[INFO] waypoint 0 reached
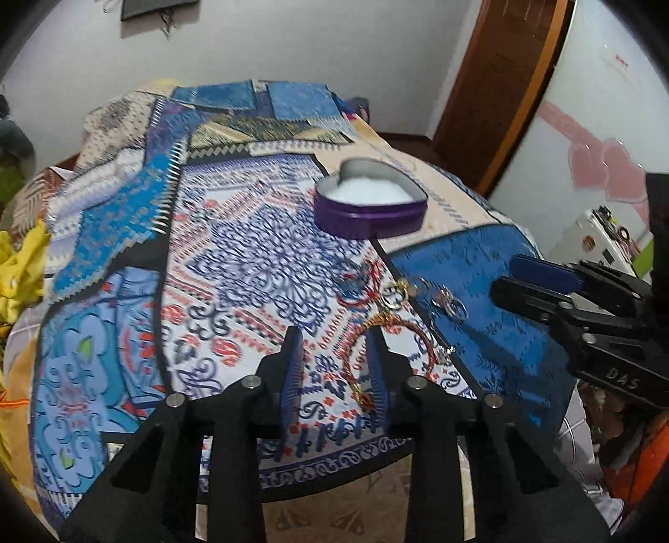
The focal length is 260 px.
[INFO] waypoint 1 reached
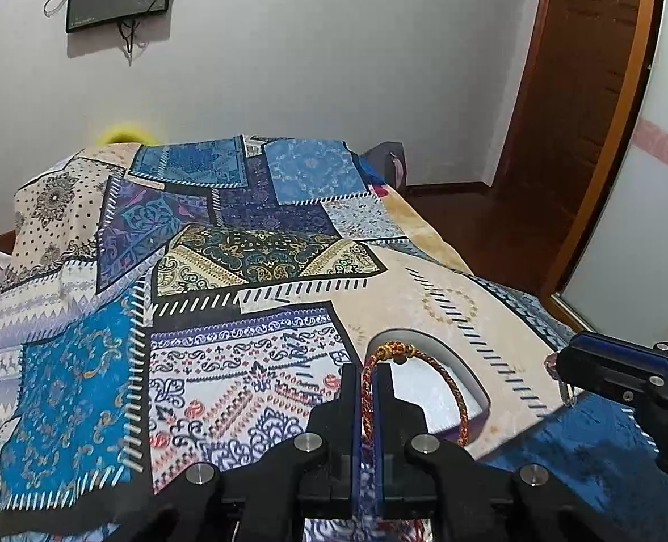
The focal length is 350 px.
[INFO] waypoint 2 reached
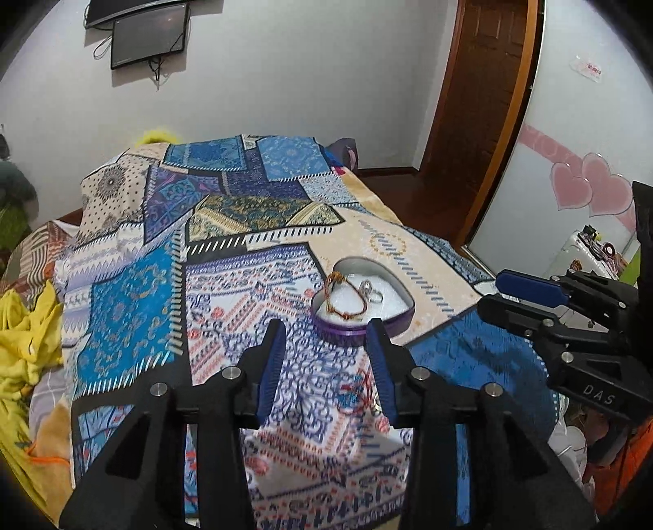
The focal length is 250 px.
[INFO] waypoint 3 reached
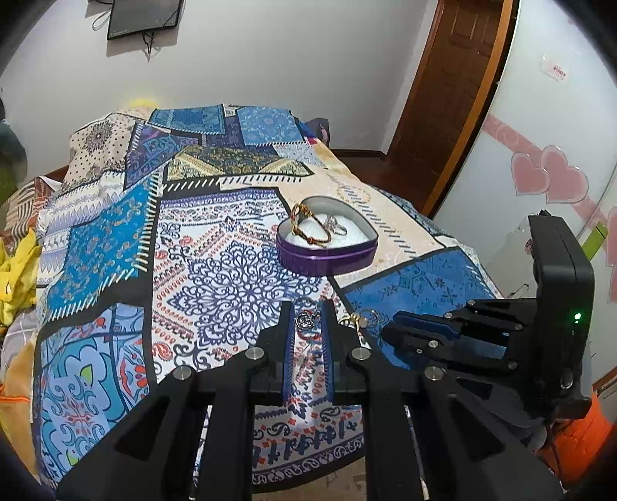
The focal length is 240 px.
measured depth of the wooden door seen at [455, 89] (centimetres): 126.9
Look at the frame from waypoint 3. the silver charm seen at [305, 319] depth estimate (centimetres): 19.5
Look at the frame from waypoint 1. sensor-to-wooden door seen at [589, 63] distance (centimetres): 120.1
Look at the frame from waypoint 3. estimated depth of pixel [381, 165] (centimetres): 210.1
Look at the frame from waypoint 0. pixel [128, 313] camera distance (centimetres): 11.4
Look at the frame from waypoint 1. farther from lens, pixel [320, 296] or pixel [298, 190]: pixel [298, 190]
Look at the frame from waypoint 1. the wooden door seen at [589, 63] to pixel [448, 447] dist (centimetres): 204.4
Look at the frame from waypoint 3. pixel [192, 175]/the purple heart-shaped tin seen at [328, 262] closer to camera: purple heart-shaped tin seen at [328, 262]
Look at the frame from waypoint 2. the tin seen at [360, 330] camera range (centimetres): 21.8
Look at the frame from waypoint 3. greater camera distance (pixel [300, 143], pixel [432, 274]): pixel [300, 143]
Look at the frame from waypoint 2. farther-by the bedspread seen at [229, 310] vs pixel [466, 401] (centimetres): 19.2
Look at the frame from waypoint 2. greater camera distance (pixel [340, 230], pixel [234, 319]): pixel [340, 230]
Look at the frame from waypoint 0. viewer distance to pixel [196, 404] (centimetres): 6.5
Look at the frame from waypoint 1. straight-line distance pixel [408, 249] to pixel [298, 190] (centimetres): 25.8
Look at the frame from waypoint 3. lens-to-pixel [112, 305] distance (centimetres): 13.7
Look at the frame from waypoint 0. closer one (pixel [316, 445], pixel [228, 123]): pixel [316, 445]
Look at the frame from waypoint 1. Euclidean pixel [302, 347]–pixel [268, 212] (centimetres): 40.6
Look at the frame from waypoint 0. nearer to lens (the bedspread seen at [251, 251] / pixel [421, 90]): bedspread seen at [251, 251]
